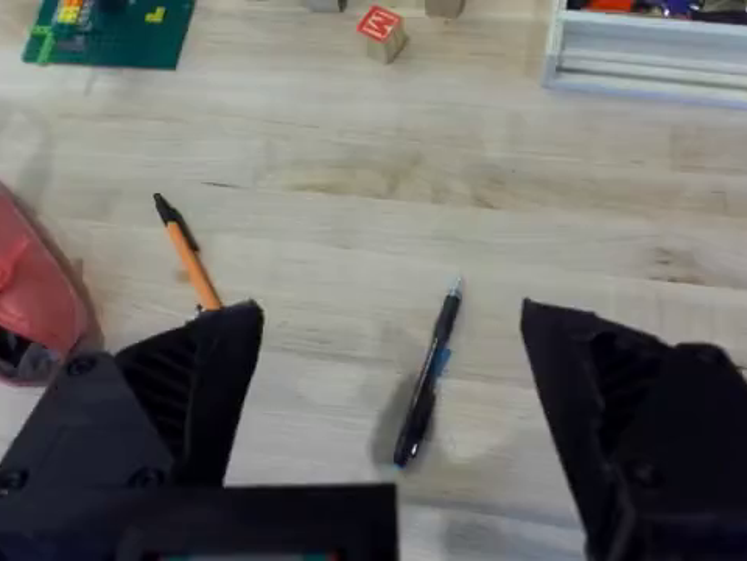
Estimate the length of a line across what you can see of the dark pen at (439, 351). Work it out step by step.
Physical size ≈ 13.8 cm
Edges: (401, 468), (461, 286)
Size in the image = √((461 − 401)² + (468 − 286)²) = 192 px
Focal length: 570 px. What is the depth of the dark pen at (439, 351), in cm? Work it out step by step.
Depth = focal length × physical size ÷ size in the image = 570 × 13.8 ÷ 192 = 41.0 cm
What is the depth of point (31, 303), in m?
0.396
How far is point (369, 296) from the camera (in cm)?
44.1
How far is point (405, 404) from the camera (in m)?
0.414
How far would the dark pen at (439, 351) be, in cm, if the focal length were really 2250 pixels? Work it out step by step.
Depth = focal length × physical size ÷ size in the image = 2250 × 13.8 ÷ 192 = 161.7 cm
